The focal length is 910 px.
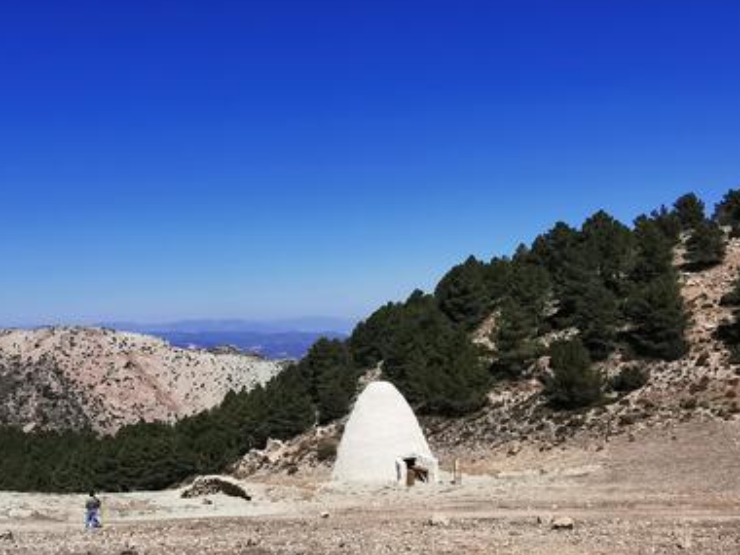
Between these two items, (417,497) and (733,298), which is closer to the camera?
(417,497)

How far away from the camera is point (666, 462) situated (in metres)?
29.3

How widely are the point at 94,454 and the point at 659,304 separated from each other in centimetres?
2980

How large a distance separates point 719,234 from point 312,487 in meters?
43.3

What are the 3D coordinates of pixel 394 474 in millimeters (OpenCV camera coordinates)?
(717, 6271, 28955)

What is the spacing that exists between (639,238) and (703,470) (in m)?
36.4

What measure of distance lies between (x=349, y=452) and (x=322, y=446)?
13764 mm

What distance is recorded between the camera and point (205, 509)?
82.9 feet

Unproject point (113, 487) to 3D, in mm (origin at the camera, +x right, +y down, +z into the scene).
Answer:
(-12508, 10251, 43415)

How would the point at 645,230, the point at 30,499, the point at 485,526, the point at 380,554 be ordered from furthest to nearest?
the point at 645,230, the point at 30,499, the point at 485,526, the point at 380,554

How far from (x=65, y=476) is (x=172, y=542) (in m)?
28.5

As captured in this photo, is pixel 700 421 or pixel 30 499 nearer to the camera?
pixel 30 499

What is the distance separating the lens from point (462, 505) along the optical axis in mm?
24006

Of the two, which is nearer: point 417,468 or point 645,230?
point 417,468

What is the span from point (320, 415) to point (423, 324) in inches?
399

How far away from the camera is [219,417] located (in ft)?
168

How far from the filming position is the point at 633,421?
36431mm

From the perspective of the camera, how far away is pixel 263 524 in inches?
839

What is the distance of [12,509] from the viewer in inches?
935

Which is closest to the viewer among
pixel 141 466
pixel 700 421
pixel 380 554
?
pixel 380 554

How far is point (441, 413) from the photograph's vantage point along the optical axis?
151 ft

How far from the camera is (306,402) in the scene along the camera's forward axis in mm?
50746

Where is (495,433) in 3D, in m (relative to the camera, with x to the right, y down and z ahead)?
(5.40, 6.83, 40.08)
